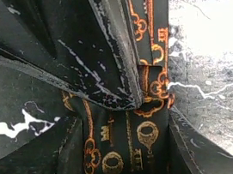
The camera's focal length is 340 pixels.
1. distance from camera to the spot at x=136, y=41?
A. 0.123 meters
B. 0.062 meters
A
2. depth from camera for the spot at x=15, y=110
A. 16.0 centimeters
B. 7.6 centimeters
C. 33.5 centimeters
A
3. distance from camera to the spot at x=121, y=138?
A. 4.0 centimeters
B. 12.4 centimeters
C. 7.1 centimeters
B
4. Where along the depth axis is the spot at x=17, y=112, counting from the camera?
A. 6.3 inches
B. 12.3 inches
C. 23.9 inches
A
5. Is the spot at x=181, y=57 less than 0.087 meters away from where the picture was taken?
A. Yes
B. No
B
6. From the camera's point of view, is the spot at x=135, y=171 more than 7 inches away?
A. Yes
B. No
B
